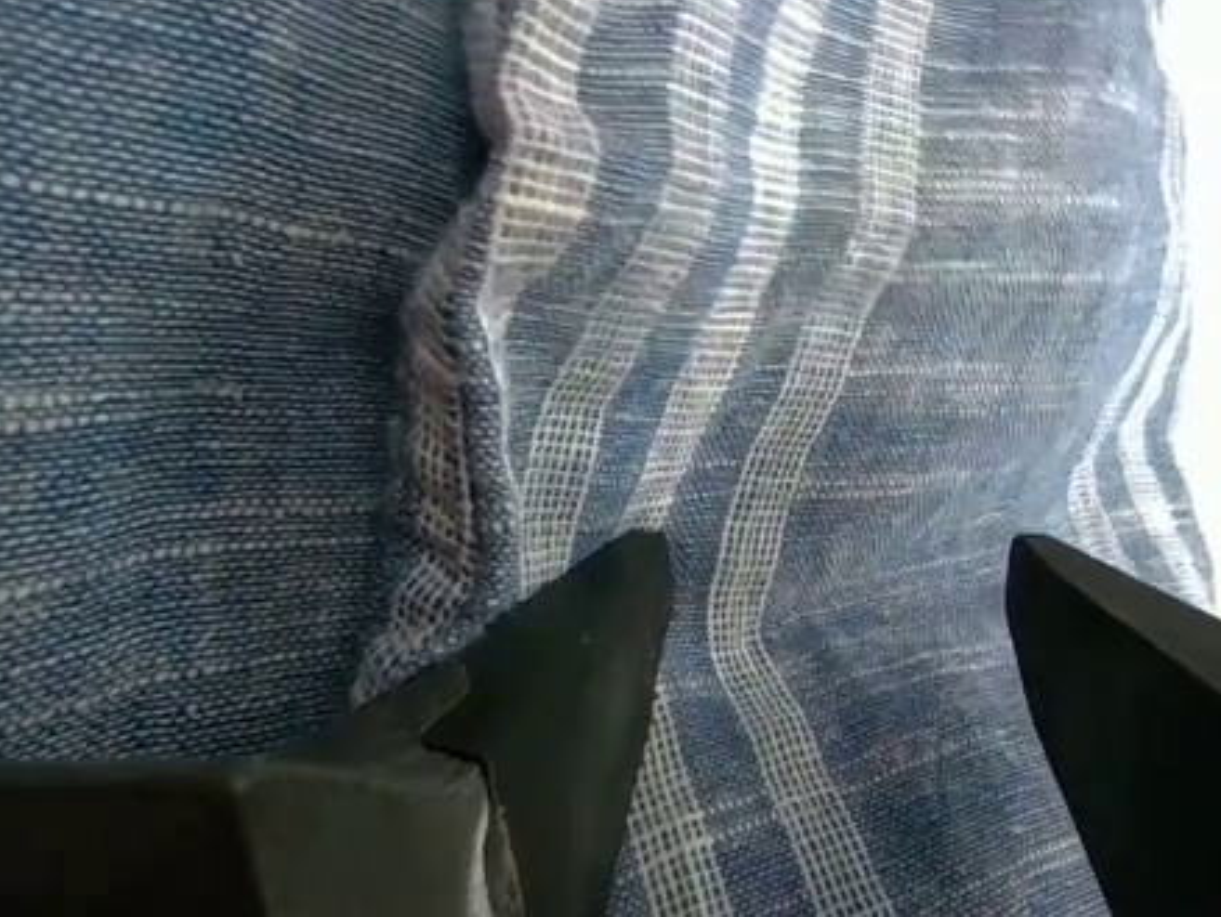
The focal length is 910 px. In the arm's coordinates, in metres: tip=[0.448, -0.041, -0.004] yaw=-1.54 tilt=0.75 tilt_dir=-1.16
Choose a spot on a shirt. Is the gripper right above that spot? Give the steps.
Shirt: at (815, 472)
Spot straight below the gripper: (743, 559)
Gap right in the picture ≈ 0.012 m
Gap up in the picture ≈ 0.011 m
Picture right, in the arm's axes = (cos(yaw), sin(yaw)) = (cos(-1.54), sin(-1.54)) = (0.031, -1.000)
Picture up, in the arm's axes = (-sin(yaw), cos(yaw)) = (1.000, 0.031)
Move = gap right * picture right + gap up * picture up = 0.012 * (0.031, -1.000) + 0.011 * (1.000, 0.031) = (0.011, -0.012) m
Target = tip + move = (0.448, -0.041) + (0.011, -0.012) = (0.459, -0.053) m
Length of the move = sqrt(0.011^2 + (-0.012)^2) = 0.016 m
Lined up (within 0.02 m)? 0.016 < 0.02, so yes
